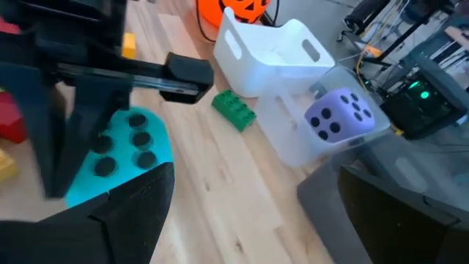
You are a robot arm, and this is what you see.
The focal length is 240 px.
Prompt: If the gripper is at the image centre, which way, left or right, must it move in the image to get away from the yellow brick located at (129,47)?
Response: Right.

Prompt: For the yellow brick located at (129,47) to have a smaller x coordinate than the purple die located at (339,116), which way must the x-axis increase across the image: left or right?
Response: Right.

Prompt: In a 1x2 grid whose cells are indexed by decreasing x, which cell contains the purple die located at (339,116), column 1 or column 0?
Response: Column 0.

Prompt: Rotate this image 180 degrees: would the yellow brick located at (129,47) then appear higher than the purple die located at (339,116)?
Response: No.

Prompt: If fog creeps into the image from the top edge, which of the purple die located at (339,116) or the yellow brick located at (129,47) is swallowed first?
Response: The yellow brick.

